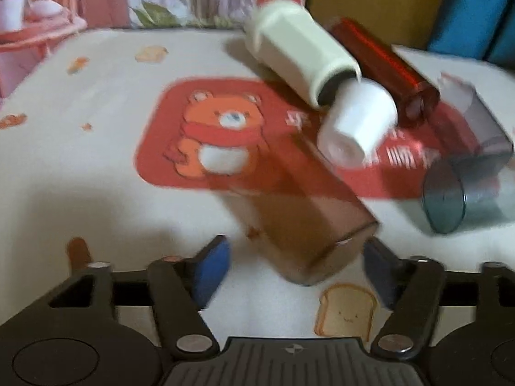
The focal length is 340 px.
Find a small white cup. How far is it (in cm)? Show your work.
Location: (362, 115)
Edge pixels: (339, 166), (378, 84)
Size in pixels = sqrt((378 - 339)**2 + (166 - 84)**2) = 91 px
Physical size ~ 8.6 cm
Distance from the camera = focal length * physical size / size in pixels = 340 * 8.6 / 91 = 32.1 cm
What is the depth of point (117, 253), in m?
0.226
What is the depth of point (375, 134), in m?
0.301
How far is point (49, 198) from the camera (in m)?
0.247
